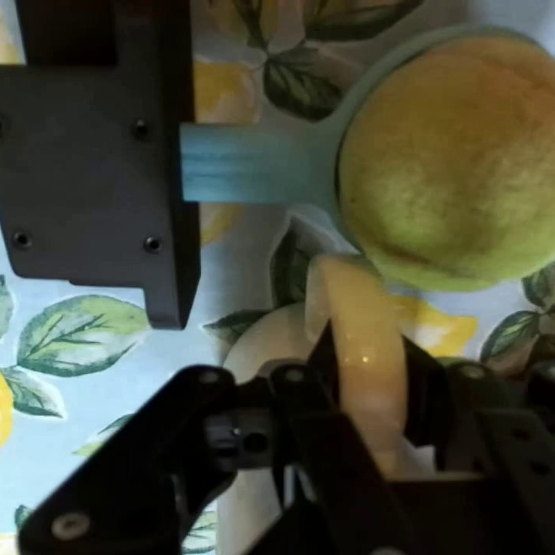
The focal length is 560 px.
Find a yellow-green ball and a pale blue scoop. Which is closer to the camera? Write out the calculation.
Yellow-green ball: at (471, 153), depth ≈ 12.6 cm
Pale blue scoop: at (248, 163), depth ≈ 15.5 cm
Depths: 12.6 < 15.5
Closer: yellow-green ball
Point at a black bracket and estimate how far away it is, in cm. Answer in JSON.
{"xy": [81, 112], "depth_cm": 13.5}
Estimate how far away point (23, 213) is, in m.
0.149
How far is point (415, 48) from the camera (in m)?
0.145
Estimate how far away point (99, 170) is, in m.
0.142
